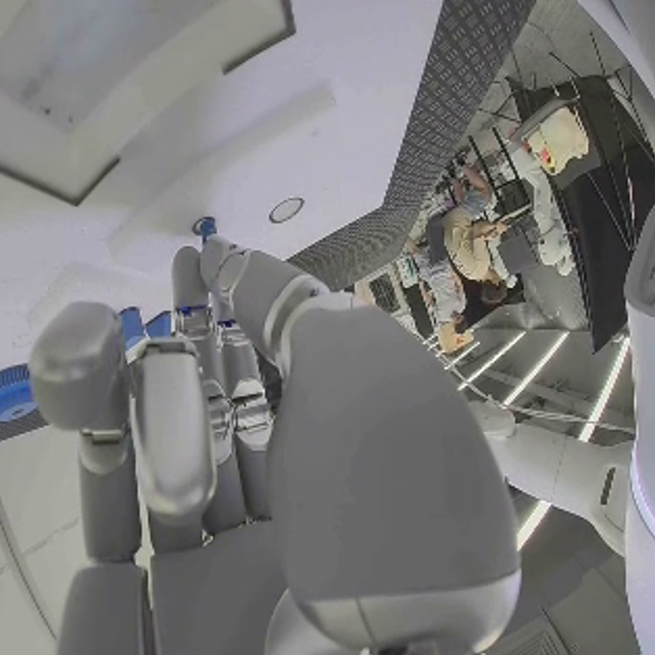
The camera sees point column 522, row 207 at a depth of 1878 mm.
A string stretched from point column 324, row 53 to point column 228, row 103 would measure 35 mm.
Taking depth into account, point column 303, row 40 and point column 522, row 207 are 2479 mm apart.
Measured point to point, point column 318, row 190 and point column 92, row 222 are 123 mm apart.
Relative to the camera, point column 92, row 222 sits at a depth of 80 mm.
